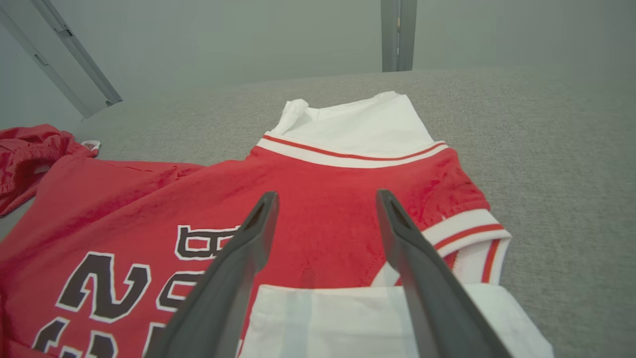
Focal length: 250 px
- camera range to pixel (185,221): 19.6 centimetres
- pixel (179,134)–pixel (379,40) distance: 50.7 centimetres
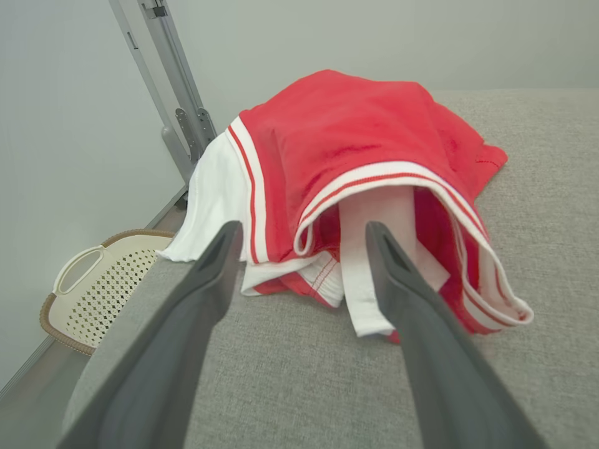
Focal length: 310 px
- camera range to pixel (439,59): 62.2 centimetres
- pixel (73,106)–pixel (347,332) distance: 65.1 centimetres
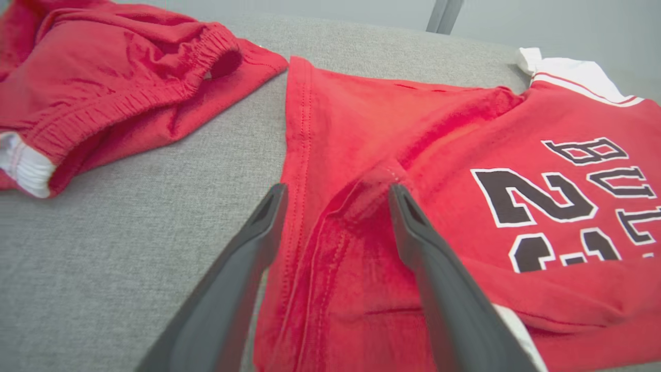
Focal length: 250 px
- camera range to pixel (81,208): 13.0 centimetres
- pixel (227,164)–pixel (81,208) distance: 8.0 centimetres
